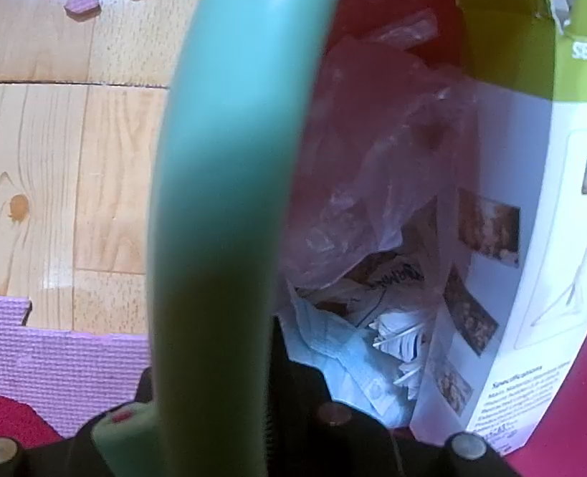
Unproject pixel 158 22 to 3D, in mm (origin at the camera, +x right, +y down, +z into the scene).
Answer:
(-90, -149, 269)

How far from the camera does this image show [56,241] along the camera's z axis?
10.43 inches

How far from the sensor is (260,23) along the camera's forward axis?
37 mm

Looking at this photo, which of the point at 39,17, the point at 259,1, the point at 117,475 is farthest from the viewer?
the point at 39,17

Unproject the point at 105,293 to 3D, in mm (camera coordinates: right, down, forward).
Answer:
(-125, 38, 276)

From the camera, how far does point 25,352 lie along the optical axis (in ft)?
0.858

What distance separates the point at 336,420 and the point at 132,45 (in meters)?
0.274

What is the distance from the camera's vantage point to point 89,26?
10.11 inches

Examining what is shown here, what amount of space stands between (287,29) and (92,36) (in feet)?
0.934

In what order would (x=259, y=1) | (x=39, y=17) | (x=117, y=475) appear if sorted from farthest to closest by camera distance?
(x=39, y=17) → (x=117, y=475) → (x=259, y=1)

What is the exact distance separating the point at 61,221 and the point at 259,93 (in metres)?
0.271

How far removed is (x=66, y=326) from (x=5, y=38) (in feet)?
0.696

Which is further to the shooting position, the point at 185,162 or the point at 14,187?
the point at 14,187

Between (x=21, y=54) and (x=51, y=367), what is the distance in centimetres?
22.3

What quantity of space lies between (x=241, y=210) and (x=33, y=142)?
0.277 metres

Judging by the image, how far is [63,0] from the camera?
0.817 feet

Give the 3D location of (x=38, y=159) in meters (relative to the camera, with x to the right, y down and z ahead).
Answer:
(-0.170, -0.052, 0.257)

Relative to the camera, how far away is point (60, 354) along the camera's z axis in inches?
10.57

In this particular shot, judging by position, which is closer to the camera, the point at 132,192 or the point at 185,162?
the point at 185,162

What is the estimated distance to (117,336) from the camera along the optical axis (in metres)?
0.279

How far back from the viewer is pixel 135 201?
277 millimetres

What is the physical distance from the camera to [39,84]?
0.252 m
